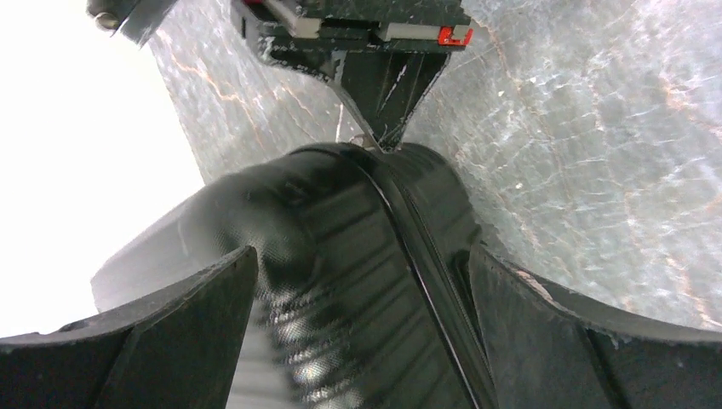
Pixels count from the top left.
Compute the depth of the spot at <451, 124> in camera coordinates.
About 30.7 centimeters
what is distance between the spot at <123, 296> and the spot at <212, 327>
About 24.3 centimeters
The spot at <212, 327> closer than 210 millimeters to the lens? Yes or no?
Yes
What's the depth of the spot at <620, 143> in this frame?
About 24.0 centimeters
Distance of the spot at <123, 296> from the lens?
About 29.3 centimeters
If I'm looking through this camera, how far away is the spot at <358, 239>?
About 18.5 centimeters
